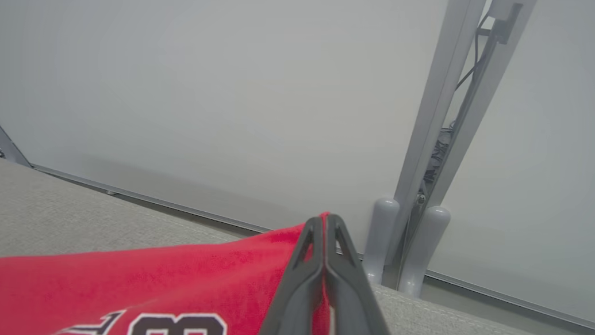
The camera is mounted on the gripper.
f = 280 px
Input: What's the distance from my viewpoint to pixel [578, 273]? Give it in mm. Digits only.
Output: 335
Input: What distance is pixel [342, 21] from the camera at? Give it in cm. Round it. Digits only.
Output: 28
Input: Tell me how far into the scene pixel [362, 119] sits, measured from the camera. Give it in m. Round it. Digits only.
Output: 0.34
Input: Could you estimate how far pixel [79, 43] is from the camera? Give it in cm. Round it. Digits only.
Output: 43
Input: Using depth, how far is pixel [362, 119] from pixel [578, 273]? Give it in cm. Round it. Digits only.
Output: 36
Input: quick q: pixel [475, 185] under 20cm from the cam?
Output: no
